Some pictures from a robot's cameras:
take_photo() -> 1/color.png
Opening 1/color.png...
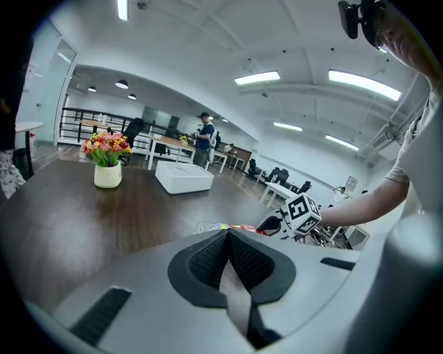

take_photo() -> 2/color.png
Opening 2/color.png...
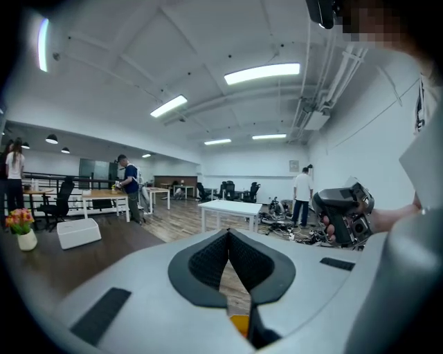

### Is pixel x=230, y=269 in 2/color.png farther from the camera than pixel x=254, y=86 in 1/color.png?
Nope.

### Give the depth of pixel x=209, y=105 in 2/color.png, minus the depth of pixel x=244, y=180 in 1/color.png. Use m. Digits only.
-1.89

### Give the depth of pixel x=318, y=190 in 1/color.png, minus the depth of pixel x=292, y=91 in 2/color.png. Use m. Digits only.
1.93

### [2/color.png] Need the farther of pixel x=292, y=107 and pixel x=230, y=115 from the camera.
pixel x=230, y=115

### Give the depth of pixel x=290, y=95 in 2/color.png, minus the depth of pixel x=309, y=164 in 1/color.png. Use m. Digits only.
-2.21

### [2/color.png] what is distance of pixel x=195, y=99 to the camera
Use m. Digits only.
2.82

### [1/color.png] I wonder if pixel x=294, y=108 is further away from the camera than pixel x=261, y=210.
Yep.

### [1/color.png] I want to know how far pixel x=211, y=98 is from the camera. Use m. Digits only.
3.27

